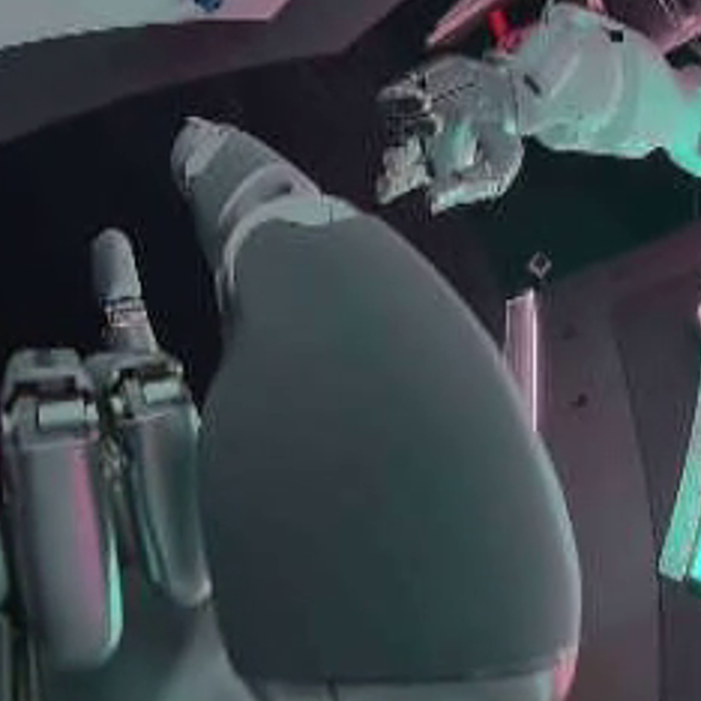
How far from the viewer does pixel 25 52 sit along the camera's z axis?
5.94 inches

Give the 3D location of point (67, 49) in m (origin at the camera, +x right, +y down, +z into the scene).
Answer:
(-0.168, -0.153, 0.180)

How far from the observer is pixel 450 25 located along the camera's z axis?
141.5 cm

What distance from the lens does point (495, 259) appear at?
9.408 feet

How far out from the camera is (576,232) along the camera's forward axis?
8.364 feet

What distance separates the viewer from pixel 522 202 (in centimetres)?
260.8

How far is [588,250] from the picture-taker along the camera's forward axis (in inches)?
100.79

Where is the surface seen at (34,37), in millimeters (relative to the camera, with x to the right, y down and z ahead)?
(-165, -141, 147)

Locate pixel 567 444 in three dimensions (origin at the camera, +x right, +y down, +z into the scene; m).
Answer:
(1.145, 0.394, 2.018)

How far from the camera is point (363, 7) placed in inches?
21.77

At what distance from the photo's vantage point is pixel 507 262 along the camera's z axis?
285.4cm

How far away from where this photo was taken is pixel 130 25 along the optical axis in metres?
0.209
